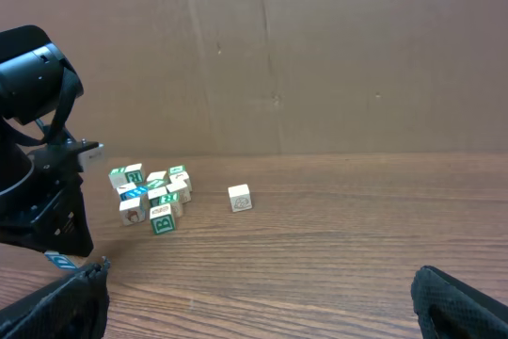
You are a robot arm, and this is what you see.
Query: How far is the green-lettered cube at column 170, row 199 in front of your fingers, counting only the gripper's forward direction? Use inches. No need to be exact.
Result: 13 in
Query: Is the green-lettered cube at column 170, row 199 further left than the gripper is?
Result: Yes
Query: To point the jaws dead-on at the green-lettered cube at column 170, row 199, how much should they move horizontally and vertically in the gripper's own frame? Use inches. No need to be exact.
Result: 6 in left, then 7 in down
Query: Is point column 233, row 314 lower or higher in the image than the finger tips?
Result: Lower
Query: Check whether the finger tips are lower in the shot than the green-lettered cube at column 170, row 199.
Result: Yes
